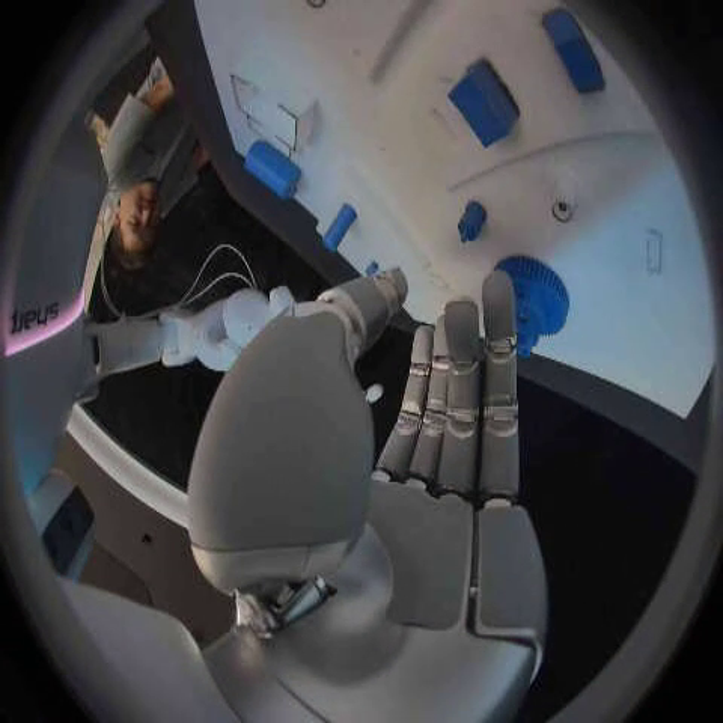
distant one of the surface at column 440, row 240, the surface at column 422, row 196: The surface at column 440, row 240
the gear at column 530, row 298 depth value: 106 mm
distant one of the surface at column 478, row 205, the surface at column 517, row 173: The surface at column 478, row 205
the surface at column 442, row 222 depth value: 134 mm
